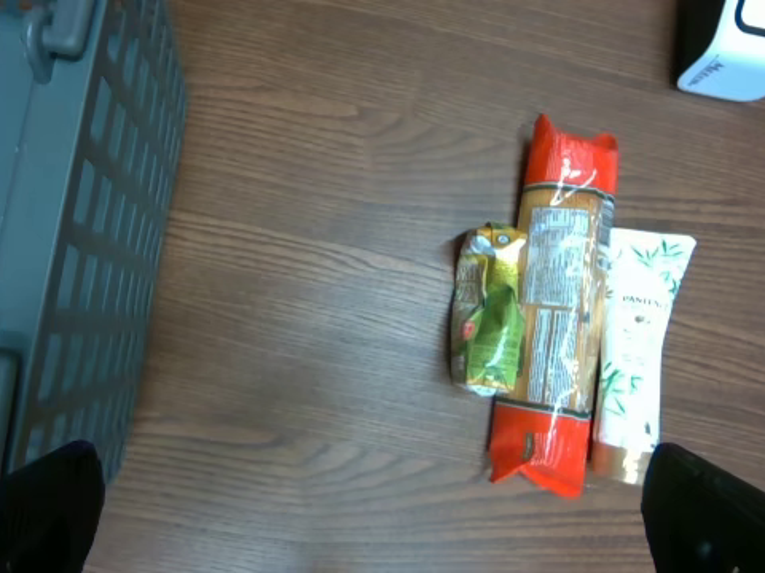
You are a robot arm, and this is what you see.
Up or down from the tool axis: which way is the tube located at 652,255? Down
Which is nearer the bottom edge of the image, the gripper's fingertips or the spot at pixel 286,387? The gripper's fingertips
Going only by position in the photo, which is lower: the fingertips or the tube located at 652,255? The fingertips
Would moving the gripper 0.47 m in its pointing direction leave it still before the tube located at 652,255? No
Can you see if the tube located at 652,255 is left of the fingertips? No
